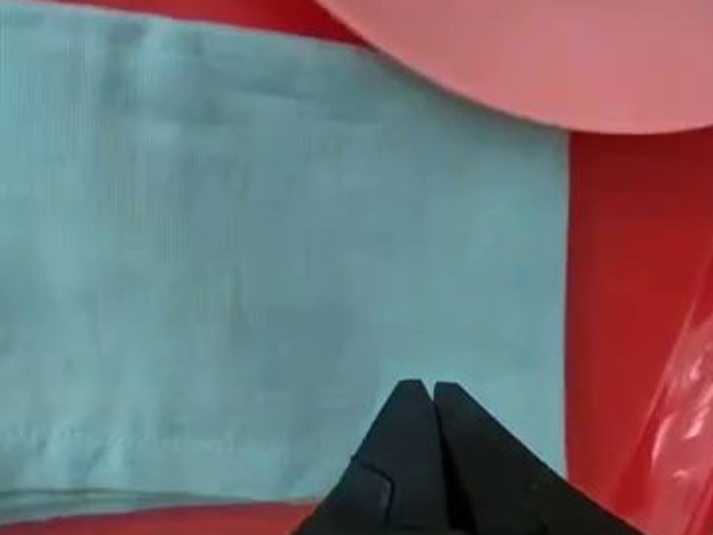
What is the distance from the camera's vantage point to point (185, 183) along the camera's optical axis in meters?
0.159

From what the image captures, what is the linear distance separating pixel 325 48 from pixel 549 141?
0.223 ft

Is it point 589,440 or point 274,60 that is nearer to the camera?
point 274,60

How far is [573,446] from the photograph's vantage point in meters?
0.189

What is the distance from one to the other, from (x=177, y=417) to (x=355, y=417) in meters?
0.046

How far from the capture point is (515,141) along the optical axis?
0.181 m

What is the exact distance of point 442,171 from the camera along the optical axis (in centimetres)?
17.6

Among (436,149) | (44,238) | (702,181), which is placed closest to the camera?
(44,238)

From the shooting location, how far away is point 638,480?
0.192 m

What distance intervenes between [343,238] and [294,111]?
0.112 ft

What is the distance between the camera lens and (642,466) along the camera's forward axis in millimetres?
193

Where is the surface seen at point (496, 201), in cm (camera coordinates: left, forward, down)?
(-3.9, 18.1, -1.9)

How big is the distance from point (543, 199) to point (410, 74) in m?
0.052

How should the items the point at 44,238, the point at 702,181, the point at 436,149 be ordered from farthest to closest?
the point at 702,181, the point at 436,149, the point at 44,238

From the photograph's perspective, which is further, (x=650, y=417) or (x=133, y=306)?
(x=650, y=417)

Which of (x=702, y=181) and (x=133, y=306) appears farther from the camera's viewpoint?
(x=702, y=181)

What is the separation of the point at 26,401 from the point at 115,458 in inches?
0.98

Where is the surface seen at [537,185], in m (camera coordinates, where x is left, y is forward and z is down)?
(-0.052, 0.184, -0.023)

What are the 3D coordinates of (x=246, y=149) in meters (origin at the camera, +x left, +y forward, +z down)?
(0.027, 0.162, -0.029)

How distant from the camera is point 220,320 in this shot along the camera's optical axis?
163 mm

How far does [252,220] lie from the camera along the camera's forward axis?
0.163m

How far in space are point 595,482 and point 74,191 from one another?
0.549 feet

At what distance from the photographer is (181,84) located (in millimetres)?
158
